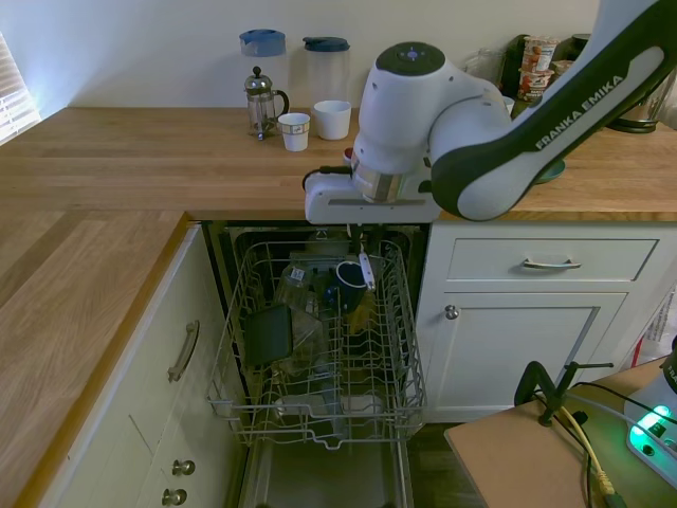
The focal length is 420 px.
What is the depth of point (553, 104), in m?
0.370
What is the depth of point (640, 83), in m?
0.356
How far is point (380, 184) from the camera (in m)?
0.532
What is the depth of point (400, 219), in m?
0.630
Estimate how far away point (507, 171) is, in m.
0.410
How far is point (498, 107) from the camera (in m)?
0.465
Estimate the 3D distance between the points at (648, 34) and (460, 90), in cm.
16.9
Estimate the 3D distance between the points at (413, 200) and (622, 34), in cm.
30.9
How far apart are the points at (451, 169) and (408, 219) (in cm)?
20.9
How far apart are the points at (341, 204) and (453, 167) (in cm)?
20.4
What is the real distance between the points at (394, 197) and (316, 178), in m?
0.107
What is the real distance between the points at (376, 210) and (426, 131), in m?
0.154
